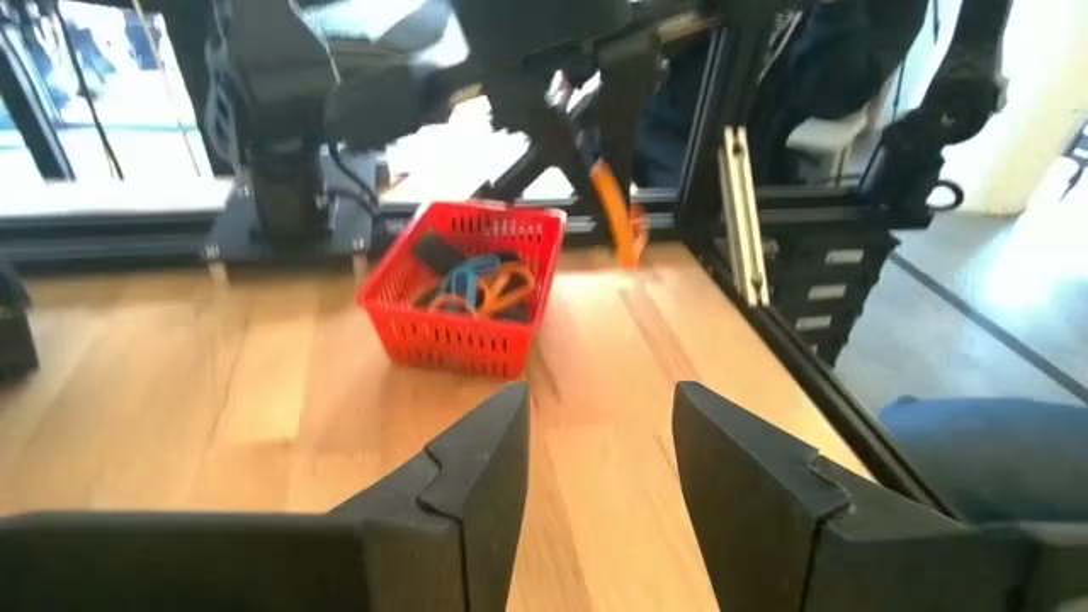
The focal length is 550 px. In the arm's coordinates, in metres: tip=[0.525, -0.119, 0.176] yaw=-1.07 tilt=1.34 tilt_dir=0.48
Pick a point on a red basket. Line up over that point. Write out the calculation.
Red basket: at (458, 289)
Going straight down, the gripper lands: below the picture
Offset right in the picture ≈ -0.065 m
Offset up in the picture ≈ 0.254 m
Picture right, in the arm's axes = (cos(yaw), sin(yaw)) = (cos(-1.07), sin(-1.07)) = (0.480, -0.877)
Picture up, in the arm's axes = (-sin(yaw), cos(yaw)) = (0.877, 0.480)
Move = offset right × picture right + offset up × picture up = -0.065 × (0.480, -0.877) + 0.254 × (0.877, 0.480) = (0.192, 0.179) m
Target = tip + move = (0.525, -0.119) + (0.192, 0.179) = (0.717, 0.060) m
Length of the move = √(0.192² + 0.179²) = 0.262 m
Lined up already (within 0.02 m)? 0.262 ≥ 0.02, so no
